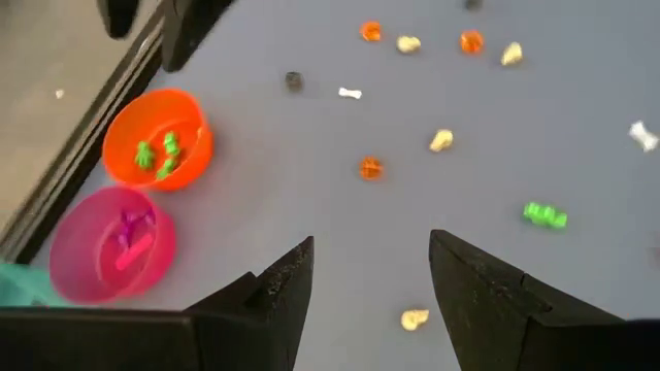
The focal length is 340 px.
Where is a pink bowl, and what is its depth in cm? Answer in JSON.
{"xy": [113, 247], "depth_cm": 36.4}
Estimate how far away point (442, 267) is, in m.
0.094
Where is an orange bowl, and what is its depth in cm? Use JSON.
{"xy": [163, 111], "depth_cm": 39.9}
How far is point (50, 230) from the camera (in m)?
0.388
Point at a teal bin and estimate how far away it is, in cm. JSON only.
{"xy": [26, 288], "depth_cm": 29.5}
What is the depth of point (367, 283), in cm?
30.5
